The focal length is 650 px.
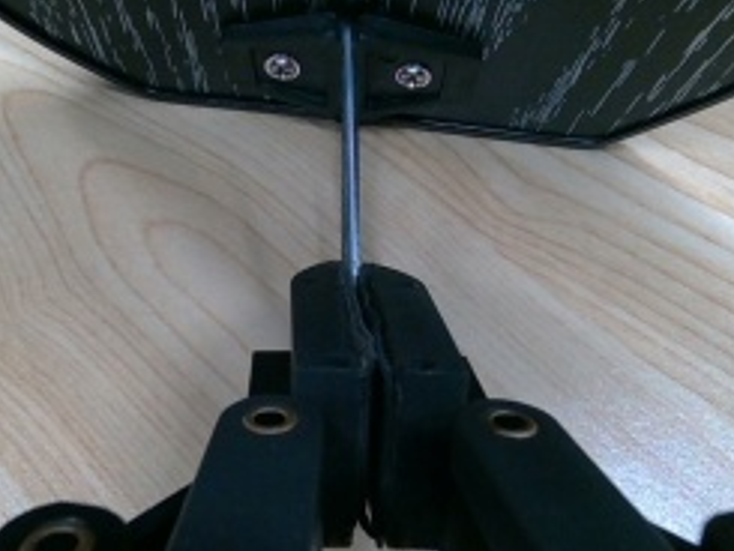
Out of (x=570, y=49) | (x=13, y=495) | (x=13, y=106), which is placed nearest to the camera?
(x=13, y=495)

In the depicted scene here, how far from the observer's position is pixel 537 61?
0.114m

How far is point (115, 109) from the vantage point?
142 millimetres

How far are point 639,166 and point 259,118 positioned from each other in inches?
3.27

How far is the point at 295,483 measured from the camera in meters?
0.061

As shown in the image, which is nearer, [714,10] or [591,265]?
[714,10]

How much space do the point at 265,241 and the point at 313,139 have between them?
0.029 meters

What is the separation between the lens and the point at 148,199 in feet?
0.425

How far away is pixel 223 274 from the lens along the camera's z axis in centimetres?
12.2

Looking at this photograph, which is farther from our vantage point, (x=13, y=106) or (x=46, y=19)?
(x=13, y=106)

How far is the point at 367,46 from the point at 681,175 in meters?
0.084

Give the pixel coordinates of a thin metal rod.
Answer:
(352, 166)

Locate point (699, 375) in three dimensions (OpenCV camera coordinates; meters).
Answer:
(0.059, 0.018, 0.121)

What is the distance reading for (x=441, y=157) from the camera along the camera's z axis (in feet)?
0.471

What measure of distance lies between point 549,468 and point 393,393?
19 millimetres

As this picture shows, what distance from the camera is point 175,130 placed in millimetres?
140

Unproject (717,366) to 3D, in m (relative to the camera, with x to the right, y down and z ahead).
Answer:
(0.062, 0.017, 0.123)

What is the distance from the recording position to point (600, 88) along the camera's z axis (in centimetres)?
12.7
